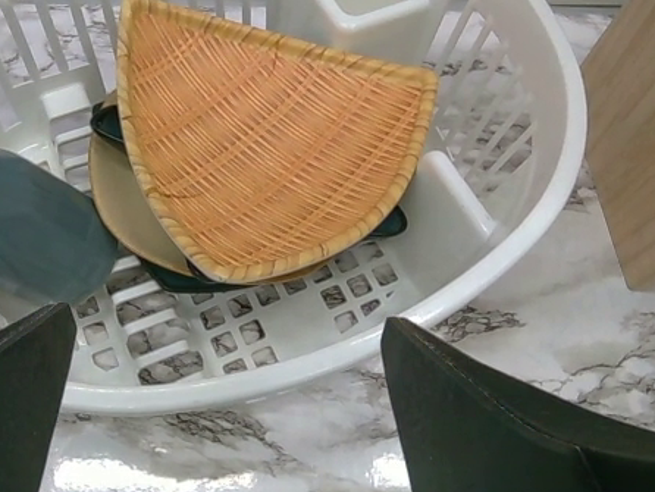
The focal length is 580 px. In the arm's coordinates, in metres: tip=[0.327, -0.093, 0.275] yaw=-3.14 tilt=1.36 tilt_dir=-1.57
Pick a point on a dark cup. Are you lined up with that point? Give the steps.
Dark cup: pixel (6, 223)
Where the gripper would land if it went straight down: (232, 472)
Error right in the picture ≈ -0.124 m
Error up in the picture ≈ 0.111 m
Picture right, in the arm's axes = (cos(yaw), sin(yaw)) = (cos(-3.14), sin(-3.14)) = (-1.000, -0.002)
Picture up, in the arm's axes = (-sin(yaw), cos(yaw)) = (0.002, -1.000)
Move = error right · picture right + error up · picture up = -0.124 · (-1.000, -0.002) + 0.111 · (0.002, -1.000) = (0.124, -0.111) m
New position = tip + move = (0.327, -0.093) + (0.124, -0.111) = (0.451, -0.204) m
Distance to move = √(0.124² + (-0.111)²) = 0.166 m
Lined up (within 0.02 m)? 0.166 ≥ 0.02, so no
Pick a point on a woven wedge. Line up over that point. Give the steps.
Woven wedge: pixel (263, 143)
Where the gripper would land if it went straight down: (232, 472)
Error right in the picture ≈ 0.021 m
Error up in the picture ≈ 0.211 m
Picture right, in the arm's axes = (cos(yaw), sin(yaw)) = (cos(-3.14), sin(-3.14)) = (-1.000, -0.002)
Picture up, in the arm's axes = (-sin(yaw), cos(yaw)) = (0.002, -1.000)
Move = error right · picture right + error up · picture up = 0.021 · (-1.000, -0.002) + 0.211 · (0.002, -1.000) = (-0.021, -0.211) m
New position = tip + move = (0.327, -0.093) + (-0.021, -0.211) = (0.306, -0.304) m
Distance to move = √((-0.021)² + (-0.211)²) = 0.212 m
Lined up before moving (within 0.02 m)? 0.212 ≥ 0.02, so no
